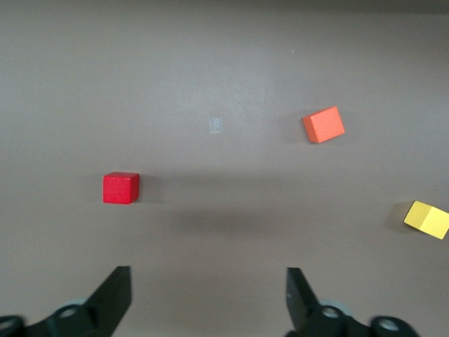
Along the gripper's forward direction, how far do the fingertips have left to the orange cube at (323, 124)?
About 32 centimeters along the axis.
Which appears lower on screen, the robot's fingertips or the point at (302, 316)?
In the image, the point at (302, 316) appears lower than the robot's fingertips.
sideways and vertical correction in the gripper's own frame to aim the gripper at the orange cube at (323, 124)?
Shift 18 centimeters to the right and 12 centimeters up.
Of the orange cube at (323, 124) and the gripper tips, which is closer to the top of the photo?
The orange cube at (323, 124) is nearer the top of the photo than the gripper tips.
